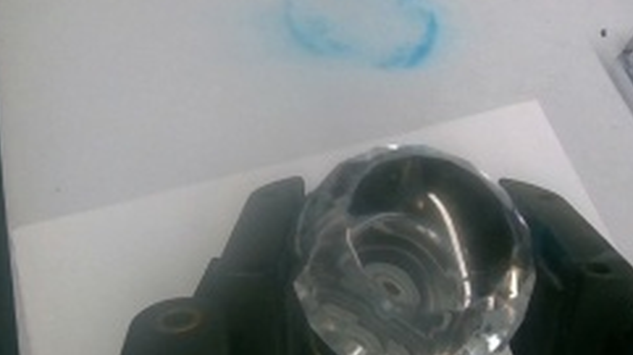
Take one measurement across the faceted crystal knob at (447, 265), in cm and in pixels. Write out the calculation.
Actual size ≈ 3.5 cm
Opposite edges: (300, 265), (531, 265)
Size in pixels = 531 − 300 = 231 px
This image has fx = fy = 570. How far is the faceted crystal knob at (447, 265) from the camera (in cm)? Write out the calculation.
Depth = focal length × actual size ÷ size in pixels = 570 × 3.5 ÷ 231 = 8.6 cm
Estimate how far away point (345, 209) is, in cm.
9.0
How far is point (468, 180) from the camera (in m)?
0.090
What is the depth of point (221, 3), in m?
0.174
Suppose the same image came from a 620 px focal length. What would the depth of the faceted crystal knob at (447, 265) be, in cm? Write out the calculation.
Depth = focal length × actual size ÷ size in pixels = 620 × 3.5 ÷ 231 = 9.4 cm
